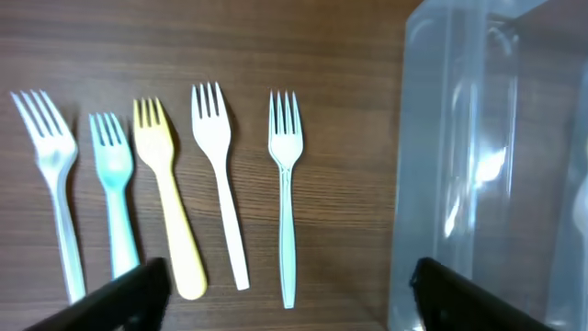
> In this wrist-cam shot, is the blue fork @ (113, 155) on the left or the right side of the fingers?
left
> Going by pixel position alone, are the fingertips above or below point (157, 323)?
above
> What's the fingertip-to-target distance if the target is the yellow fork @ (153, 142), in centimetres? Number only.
17.5
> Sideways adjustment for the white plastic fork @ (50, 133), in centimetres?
left: 18.1
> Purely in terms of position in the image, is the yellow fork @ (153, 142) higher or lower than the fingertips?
higher
